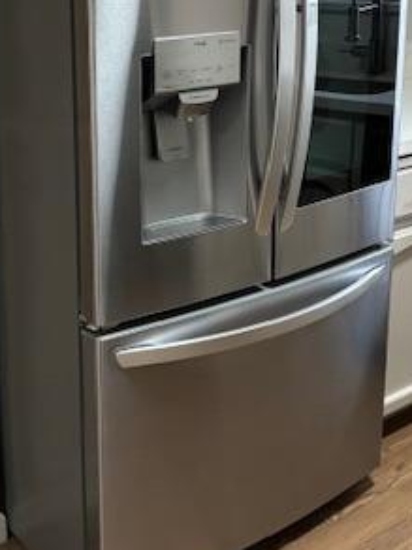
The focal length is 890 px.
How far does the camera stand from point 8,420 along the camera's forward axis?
2148mm

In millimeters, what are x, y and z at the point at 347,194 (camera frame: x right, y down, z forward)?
(323, -186, 2082)

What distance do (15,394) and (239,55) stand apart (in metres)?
0.94

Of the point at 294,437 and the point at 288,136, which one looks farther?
the point at 294,437

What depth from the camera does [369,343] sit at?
229 cm

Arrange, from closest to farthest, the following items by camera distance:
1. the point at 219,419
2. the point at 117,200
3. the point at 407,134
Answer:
the point at 117,200 → the point at 219,419 → the point at 407,134

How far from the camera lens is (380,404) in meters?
2.41

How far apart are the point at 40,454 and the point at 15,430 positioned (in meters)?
0.12

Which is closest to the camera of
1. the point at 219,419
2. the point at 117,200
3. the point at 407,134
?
the point at 117,200

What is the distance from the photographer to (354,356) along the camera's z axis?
7.41ft

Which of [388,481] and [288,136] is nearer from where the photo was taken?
[288,136]

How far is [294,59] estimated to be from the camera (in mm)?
1767

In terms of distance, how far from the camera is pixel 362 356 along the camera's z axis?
2.28 metres

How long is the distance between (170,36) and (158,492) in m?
0.95

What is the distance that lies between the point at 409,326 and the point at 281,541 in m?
0.71

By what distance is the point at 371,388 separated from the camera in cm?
235

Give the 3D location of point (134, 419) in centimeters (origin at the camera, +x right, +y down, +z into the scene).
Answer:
(-15, 29, 185)

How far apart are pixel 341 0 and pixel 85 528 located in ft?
4.07

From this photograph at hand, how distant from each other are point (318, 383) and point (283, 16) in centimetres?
89

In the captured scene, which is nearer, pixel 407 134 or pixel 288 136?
pixel 288 136

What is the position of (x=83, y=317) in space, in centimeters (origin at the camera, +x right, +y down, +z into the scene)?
(-24, 8, 177)

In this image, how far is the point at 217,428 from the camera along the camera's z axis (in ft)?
6.54

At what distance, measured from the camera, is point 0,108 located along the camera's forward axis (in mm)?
1854
